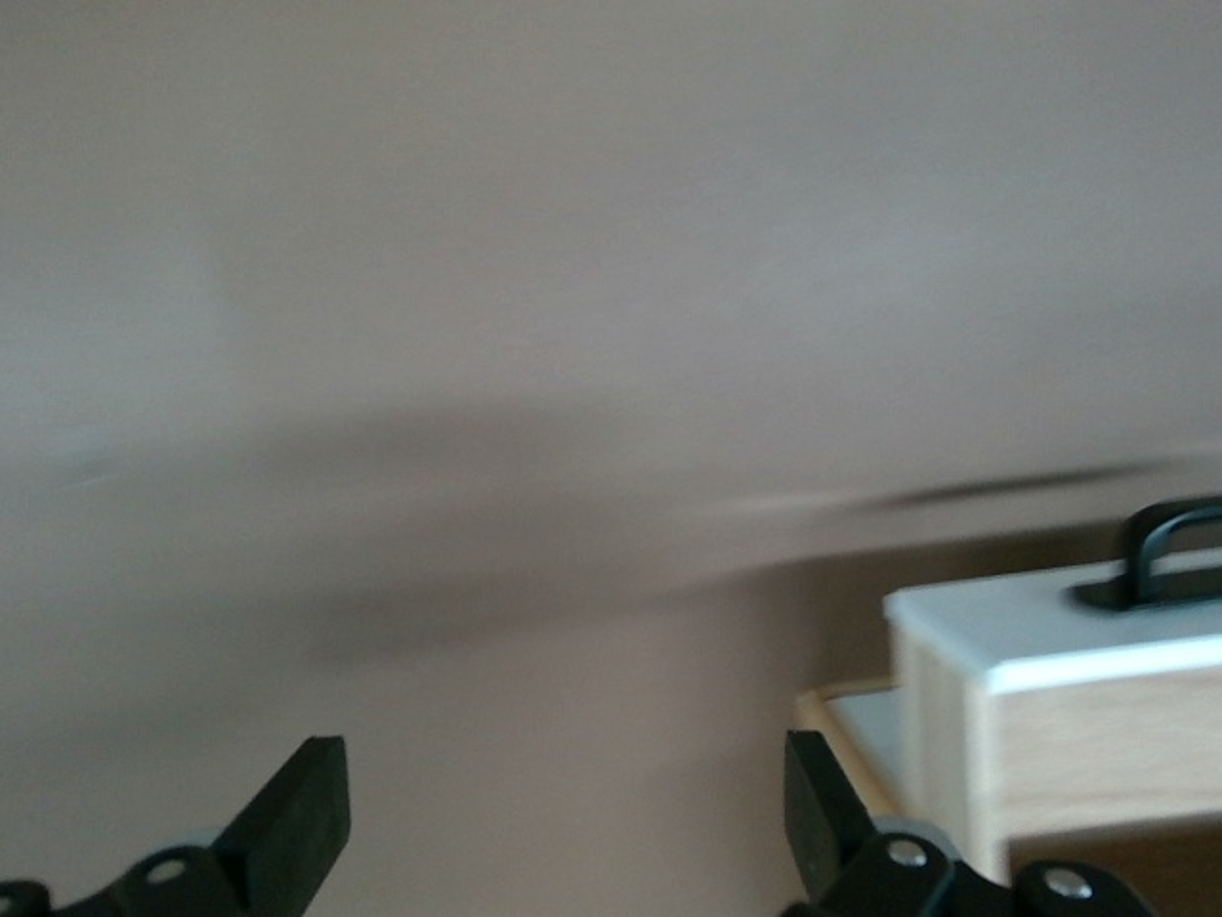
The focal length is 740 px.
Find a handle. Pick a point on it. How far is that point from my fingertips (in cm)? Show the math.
Where the fingertips would meet: at (570, 746), depth ≈ 16.4 cm
Handle: at (1148, 530), depth ≈ 28.9 cm
Ahead = object depth − fingertip depth = 28.9 − 16.4 = 12.5 cm
Right of the fingertips ≈ 22.0 cm
Down from the fingertips ≈ -3.7 cm
Total distance = √(ahead² + right² + down²) = √(12.5² + 22.0² + (-3.7)²) = 25.6 cm
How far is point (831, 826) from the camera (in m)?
0.115
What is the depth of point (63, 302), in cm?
36.5
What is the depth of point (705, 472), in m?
0.405
